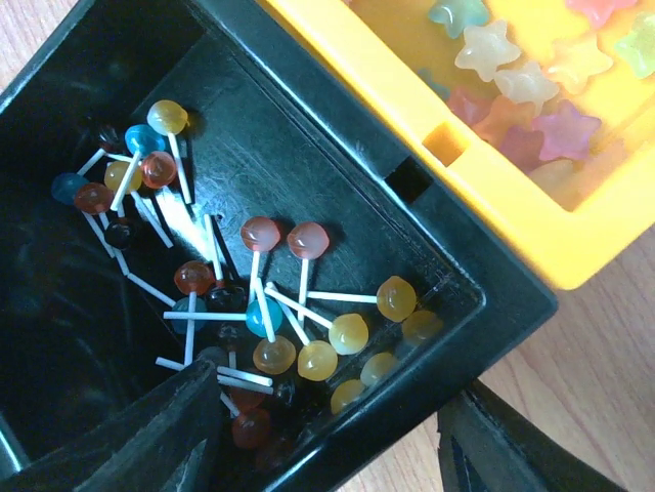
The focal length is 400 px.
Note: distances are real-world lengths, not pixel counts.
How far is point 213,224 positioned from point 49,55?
3.20 inches

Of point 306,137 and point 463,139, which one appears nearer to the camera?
point 463,139

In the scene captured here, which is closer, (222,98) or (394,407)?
(394,407)

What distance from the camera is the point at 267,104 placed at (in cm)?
16.4

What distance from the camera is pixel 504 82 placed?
0.142 metres

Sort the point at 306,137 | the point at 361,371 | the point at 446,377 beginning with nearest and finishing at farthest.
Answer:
the point at 446,377 → the point at 361,371 → the point at 306,137

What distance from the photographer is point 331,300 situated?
154mm

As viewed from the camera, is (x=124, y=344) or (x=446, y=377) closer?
(x=446, y=377)

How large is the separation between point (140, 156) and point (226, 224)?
4.5 centimetres

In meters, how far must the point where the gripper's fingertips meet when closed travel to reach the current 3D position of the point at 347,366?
0.053

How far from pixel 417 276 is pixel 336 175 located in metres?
0.049

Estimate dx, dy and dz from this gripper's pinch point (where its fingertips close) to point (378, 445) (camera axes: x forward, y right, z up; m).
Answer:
(-0.017, 0.009, -0.005)

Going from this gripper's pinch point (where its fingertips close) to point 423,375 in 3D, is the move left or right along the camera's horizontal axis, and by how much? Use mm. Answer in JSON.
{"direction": "right", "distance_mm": 17}

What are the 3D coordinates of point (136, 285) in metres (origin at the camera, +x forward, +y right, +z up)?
(0.170, -0.082, -0.017)

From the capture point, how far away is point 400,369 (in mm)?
78

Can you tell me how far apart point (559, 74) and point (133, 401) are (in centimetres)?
18.4

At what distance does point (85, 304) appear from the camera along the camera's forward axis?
14.7cm

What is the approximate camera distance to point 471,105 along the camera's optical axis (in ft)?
0.473

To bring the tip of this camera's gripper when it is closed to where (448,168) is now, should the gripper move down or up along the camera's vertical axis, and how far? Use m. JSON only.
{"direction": "up", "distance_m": 0.048}

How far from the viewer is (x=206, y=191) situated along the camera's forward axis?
16.8 centimetres

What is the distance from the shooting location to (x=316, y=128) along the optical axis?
0.271 ft

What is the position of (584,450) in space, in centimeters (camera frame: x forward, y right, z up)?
(13.7, 8.9, -7.1)

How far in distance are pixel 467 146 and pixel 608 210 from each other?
0.088 feet

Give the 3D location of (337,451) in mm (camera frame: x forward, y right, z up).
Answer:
(80, 2, -41)

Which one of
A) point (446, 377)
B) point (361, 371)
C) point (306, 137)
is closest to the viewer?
point (446, 377)

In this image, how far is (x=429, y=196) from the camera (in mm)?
76
